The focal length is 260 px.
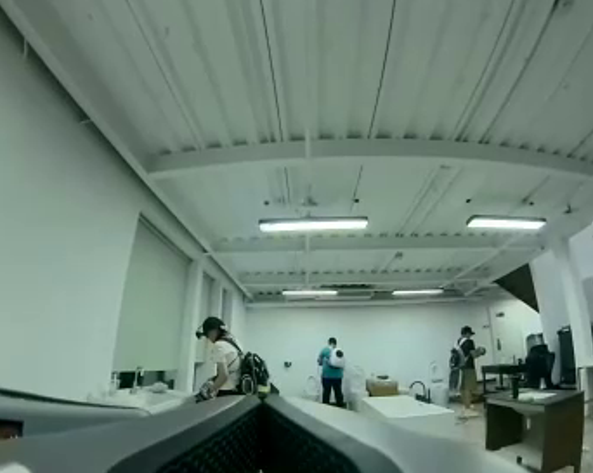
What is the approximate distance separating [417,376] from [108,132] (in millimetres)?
5820

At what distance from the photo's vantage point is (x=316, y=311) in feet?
17.015

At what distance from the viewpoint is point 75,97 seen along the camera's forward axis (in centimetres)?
127.0

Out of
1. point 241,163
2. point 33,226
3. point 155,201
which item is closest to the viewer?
point 33,226

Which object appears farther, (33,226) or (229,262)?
(229,262)

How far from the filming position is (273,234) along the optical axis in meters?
3.742

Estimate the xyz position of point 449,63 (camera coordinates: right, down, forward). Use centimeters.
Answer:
(98.6, -111.2, 144.5)

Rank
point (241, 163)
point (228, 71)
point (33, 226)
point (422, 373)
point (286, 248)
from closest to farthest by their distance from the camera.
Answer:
point (33, 226) < point (228, 71) < point (241, 163) < point (286, 248) < point (422, 373)

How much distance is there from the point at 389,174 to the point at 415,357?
3.870 meters

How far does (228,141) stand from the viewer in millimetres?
2080

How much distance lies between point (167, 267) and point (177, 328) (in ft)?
2.771

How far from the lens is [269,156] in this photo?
2040 mm

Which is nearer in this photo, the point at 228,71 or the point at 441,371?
the point at 228,71

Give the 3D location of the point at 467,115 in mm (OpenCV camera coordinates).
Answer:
(1304, -941, 1795)

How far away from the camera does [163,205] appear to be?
8.918ft

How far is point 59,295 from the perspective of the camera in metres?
1.238

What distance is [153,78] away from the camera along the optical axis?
1.489 m

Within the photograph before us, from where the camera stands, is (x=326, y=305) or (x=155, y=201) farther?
(x=326, y=305)

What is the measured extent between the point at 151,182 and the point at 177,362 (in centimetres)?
232.3

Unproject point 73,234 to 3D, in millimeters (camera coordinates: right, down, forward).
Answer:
(-1496, -54, 1410)

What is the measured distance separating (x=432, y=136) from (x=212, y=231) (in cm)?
283.5

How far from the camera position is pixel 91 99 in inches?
52.61

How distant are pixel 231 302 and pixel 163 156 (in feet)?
10.602
